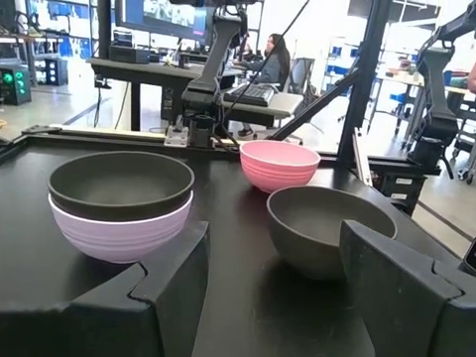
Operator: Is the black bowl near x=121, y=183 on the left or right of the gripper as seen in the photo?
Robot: Left
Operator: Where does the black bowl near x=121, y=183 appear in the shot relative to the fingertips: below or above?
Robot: Above
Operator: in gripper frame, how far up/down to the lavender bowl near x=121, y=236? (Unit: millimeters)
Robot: Down: 99 mm
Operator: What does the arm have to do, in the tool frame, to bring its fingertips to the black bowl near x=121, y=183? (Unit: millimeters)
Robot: Left: 174 mm, down: 89 mm, forward: 291 mm
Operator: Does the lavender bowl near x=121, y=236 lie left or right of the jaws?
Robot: Left
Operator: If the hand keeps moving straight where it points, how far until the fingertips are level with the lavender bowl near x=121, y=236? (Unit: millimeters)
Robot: 175 mm
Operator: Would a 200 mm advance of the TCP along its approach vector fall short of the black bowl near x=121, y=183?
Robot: Yes
